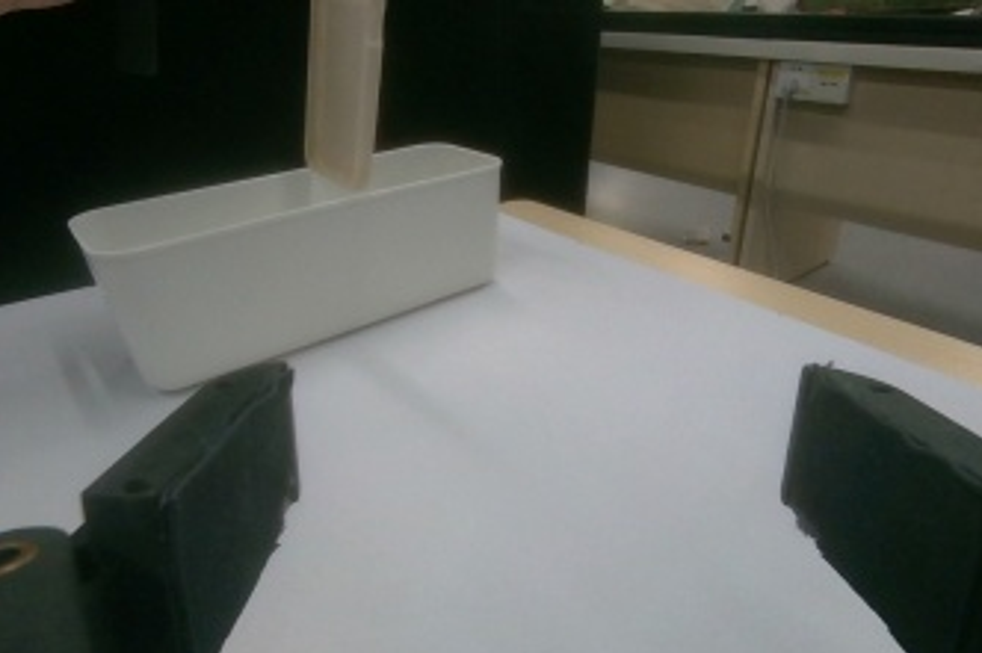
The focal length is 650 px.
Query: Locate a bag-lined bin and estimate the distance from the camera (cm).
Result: I can't spot any bag-lined bin.
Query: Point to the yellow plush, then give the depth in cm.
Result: I can't see the yellow plush here.
